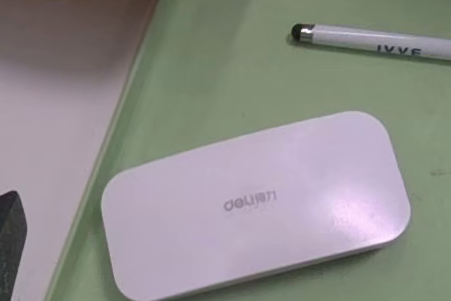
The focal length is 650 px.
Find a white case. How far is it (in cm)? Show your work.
Position in the image: (276, 200)
Edges: (108, 241), (398, 169)
Apparent span = sqrt((398 - 108)**2 + (241 - 169)**2) = 299 px
Actual span ~ 12.9 cm
Depth = focal length * actual span / apparent span = 650 * 12.9 / 299 = 28.0 cm
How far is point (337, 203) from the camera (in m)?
0.272
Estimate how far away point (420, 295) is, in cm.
28.6
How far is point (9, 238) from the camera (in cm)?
11.2
